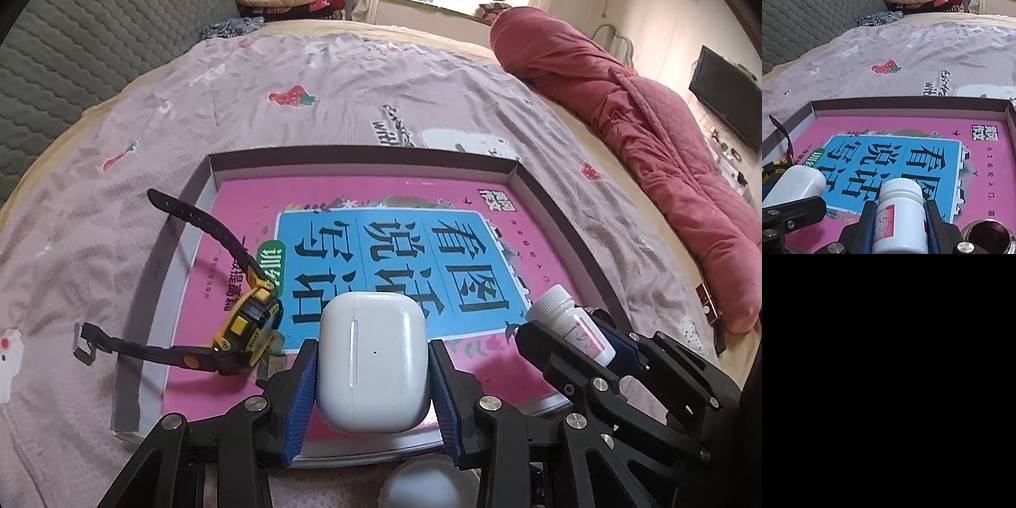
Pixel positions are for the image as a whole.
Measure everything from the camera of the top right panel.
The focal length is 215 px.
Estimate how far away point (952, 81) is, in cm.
38.6
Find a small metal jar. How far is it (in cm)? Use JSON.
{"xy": [989, 238], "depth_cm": 10.8}
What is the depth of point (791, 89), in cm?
44.5
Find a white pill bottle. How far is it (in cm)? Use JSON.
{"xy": [900, 223], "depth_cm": 9.3}
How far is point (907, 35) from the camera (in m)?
0.689
